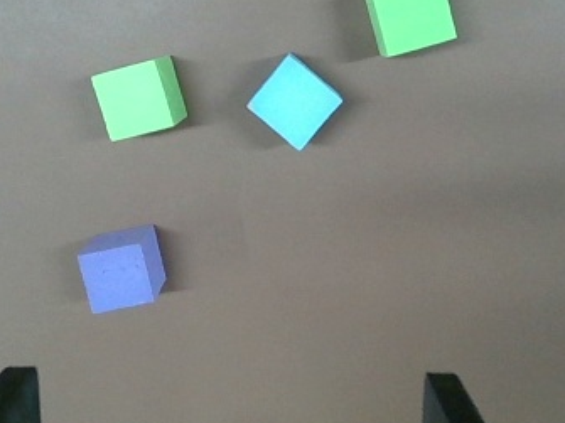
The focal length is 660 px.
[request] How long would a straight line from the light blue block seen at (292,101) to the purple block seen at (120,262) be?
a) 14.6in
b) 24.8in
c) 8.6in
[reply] c) 8.6in
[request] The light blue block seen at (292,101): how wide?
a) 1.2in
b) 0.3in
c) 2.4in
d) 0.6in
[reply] c) 2.4in
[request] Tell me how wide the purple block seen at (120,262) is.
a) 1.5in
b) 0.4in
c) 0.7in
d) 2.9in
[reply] d) 2.9in
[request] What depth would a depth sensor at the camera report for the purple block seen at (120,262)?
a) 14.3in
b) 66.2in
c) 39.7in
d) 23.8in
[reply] d) 23.8in
